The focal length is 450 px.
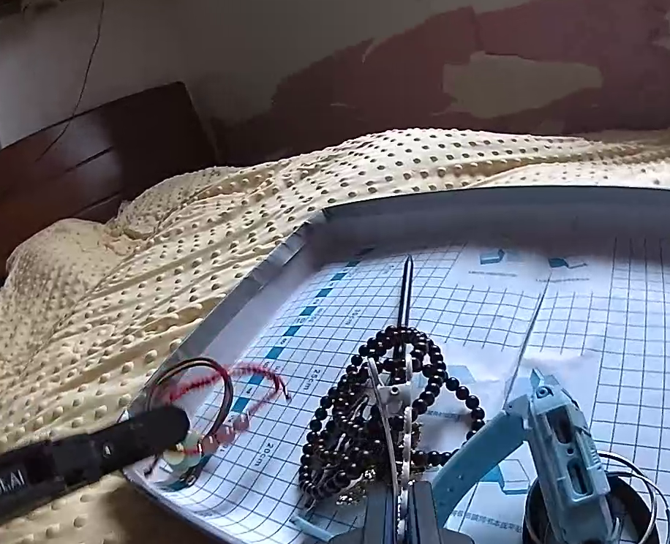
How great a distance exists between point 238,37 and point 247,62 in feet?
0.31

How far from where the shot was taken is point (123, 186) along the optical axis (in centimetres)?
124.8

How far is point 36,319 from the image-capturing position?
569mm

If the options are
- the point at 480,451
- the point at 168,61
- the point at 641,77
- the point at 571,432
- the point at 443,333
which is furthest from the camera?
the point at 168,61

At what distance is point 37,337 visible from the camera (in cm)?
53.3

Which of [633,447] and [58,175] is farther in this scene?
[58,175]

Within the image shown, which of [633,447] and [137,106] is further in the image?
[137,106]

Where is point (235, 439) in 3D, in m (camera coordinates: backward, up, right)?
(-0.217, -0.084, -0.053)

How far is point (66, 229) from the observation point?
2.612 feet

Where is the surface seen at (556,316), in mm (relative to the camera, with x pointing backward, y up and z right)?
(-201, -18, 108)

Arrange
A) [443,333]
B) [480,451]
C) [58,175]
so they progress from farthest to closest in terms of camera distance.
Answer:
[58,175]
[443,333]
[480,451]

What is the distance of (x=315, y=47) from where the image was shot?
1.17m

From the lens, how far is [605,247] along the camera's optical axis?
23.3cm

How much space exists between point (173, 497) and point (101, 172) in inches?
49.42

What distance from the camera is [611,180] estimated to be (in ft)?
1.20

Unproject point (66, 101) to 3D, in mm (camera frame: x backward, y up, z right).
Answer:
(-1130, 568, -815)

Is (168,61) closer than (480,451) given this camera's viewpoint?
No

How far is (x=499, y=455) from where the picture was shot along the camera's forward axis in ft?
0.39

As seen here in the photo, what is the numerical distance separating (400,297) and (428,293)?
16mm

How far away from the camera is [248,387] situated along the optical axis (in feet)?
0.82

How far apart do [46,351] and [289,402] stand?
32.0cm

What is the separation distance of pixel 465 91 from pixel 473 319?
0.94 meters

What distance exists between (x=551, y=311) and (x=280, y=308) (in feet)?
0.60
